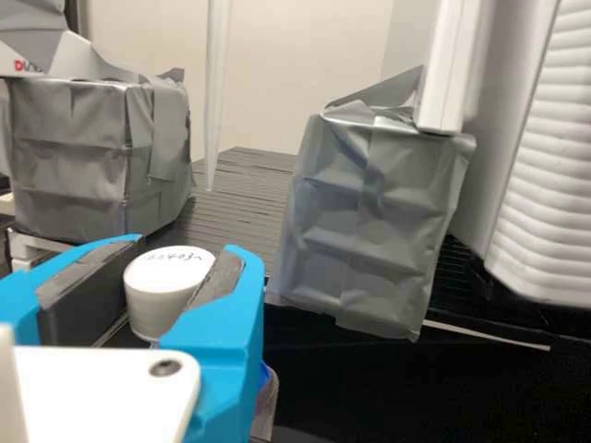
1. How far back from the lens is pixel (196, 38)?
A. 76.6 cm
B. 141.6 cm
A
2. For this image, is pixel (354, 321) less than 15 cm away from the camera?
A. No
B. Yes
A
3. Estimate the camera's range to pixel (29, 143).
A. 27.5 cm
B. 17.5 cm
A
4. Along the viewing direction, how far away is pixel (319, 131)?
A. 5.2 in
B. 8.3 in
B
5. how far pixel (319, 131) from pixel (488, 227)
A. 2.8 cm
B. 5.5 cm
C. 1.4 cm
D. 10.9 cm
D
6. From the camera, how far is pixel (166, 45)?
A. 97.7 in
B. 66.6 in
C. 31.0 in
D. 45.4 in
C
